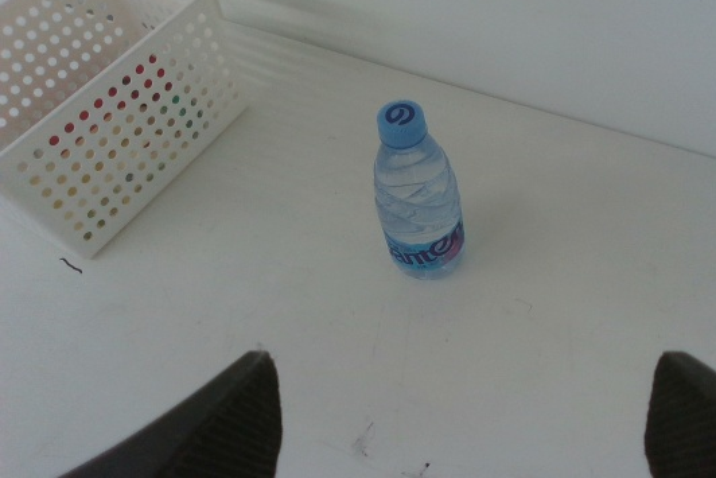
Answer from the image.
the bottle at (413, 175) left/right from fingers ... 2 centimeters to the left
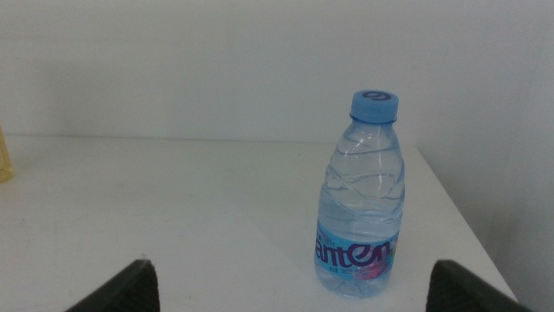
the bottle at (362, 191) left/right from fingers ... 6 centimeters to the right
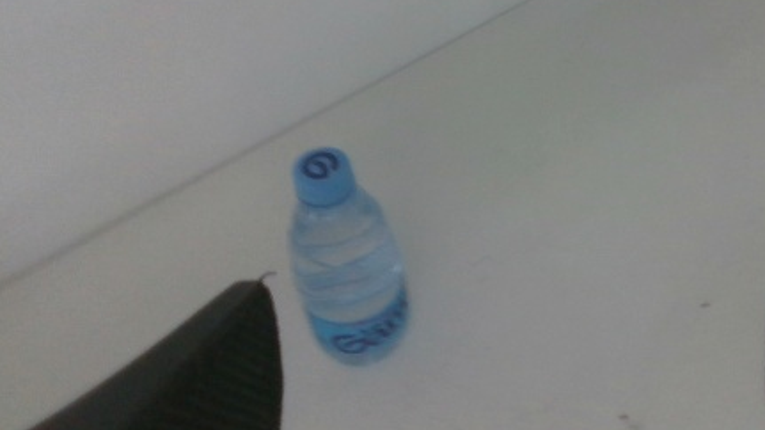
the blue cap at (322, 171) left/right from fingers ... 10 centimeters to the left
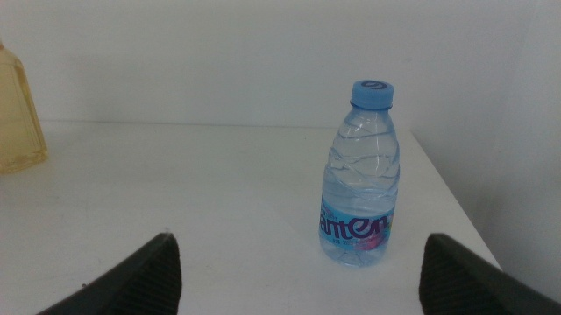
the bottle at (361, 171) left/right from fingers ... 6 centimeters to the right
